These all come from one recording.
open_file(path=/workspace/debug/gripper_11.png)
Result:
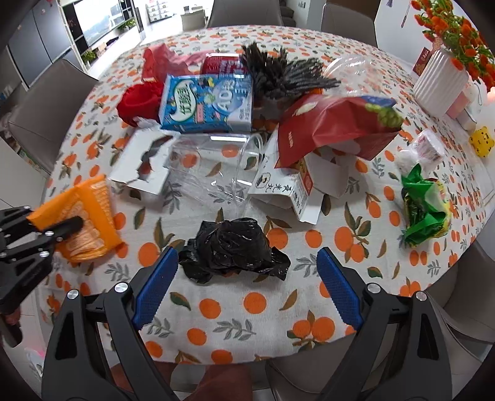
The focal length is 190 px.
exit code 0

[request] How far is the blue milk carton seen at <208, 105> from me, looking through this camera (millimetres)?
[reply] Approximately 193 millimetres.
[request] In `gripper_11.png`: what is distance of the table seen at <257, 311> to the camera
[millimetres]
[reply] Approximately 151 millimetres.
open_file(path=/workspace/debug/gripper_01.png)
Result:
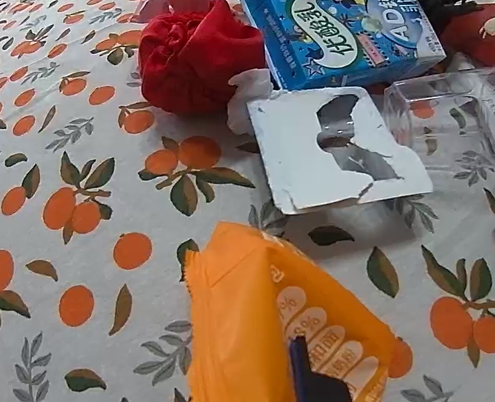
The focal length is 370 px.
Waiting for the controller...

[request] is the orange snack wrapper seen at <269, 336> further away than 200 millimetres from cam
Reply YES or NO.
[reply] NO.
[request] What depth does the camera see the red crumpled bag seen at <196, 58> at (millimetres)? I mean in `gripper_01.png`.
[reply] Approximately 172 millimetres.
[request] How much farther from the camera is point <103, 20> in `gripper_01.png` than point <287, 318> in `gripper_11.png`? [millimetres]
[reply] 176 millimetres.
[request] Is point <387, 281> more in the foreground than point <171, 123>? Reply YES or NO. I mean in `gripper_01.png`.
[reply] YES.
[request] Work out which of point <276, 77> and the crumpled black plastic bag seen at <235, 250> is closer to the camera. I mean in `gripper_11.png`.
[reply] The crumpled black plastic bag seen at <235, 250>.
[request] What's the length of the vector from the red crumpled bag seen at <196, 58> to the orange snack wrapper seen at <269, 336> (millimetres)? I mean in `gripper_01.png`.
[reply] Approximately 138 millimetres.
